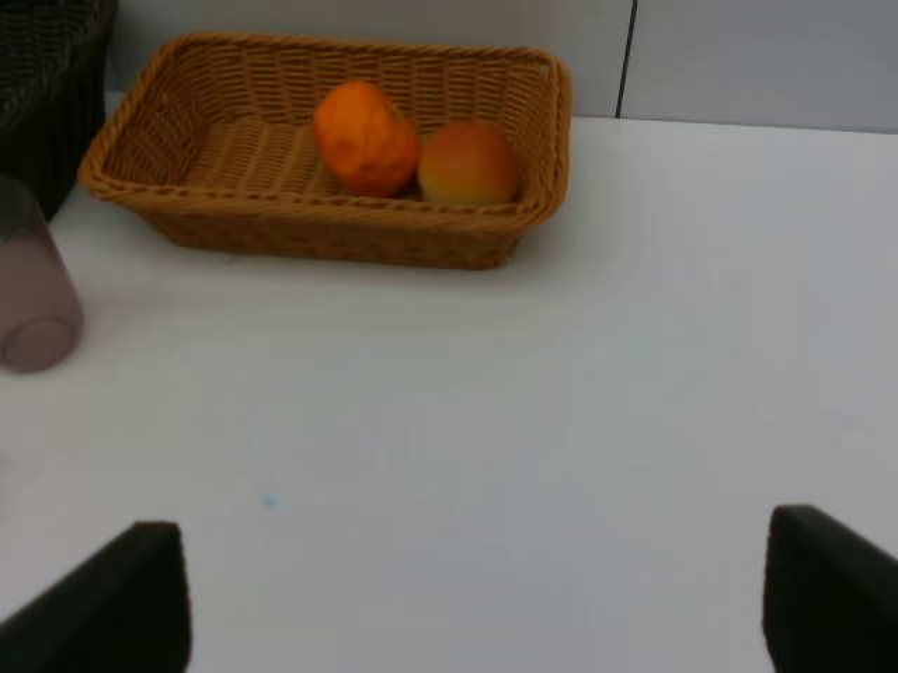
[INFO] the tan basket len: 29.6 cm
